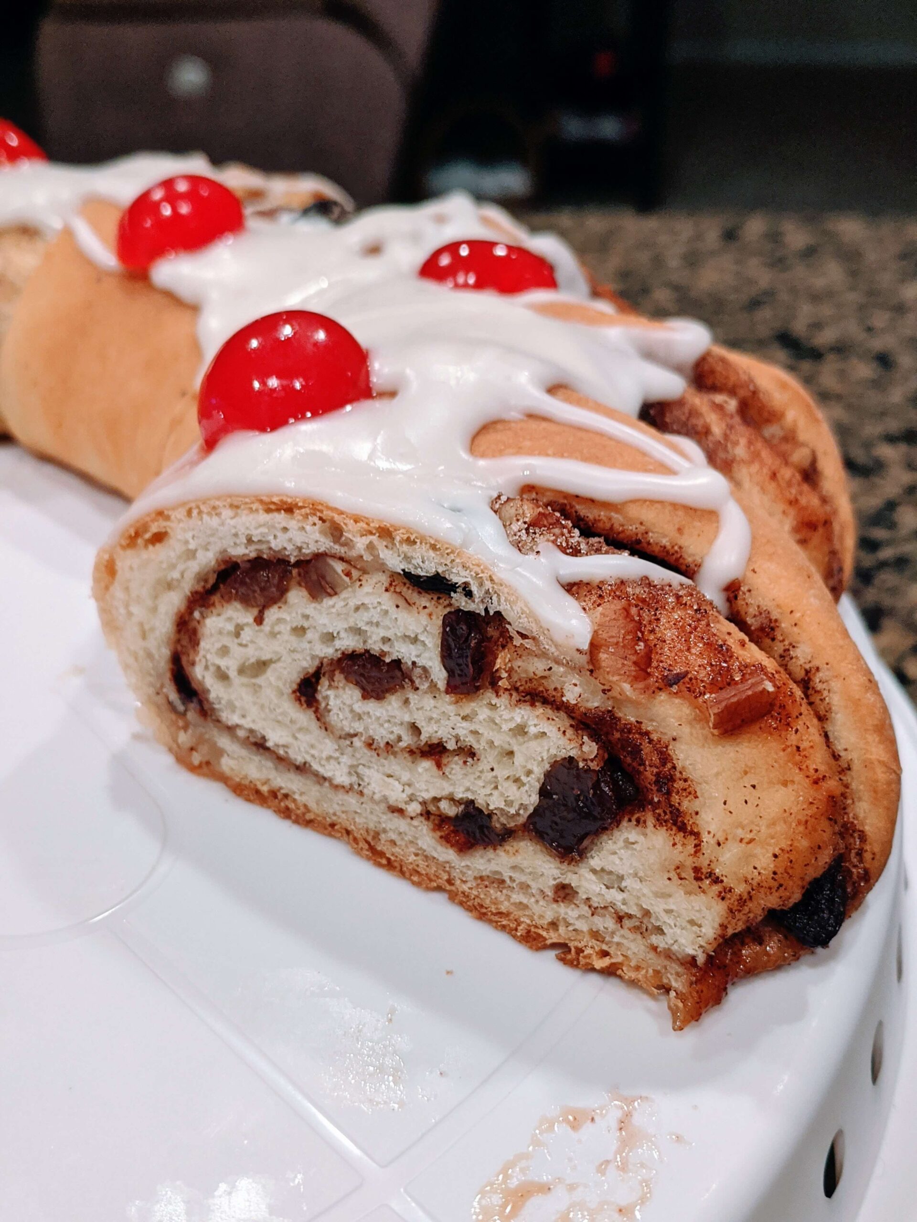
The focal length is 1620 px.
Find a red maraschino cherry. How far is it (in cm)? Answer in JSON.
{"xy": [282, 375], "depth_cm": 19.2}
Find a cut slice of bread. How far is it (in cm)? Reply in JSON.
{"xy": [511, 732], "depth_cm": 19.1}
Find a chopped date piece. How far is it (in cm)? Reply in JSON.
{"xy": [579, 804], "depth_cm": 18.7}
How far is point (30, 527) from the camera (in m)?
0.257
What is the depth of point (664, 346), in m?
0.223
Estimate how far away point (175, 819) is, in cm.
20.8
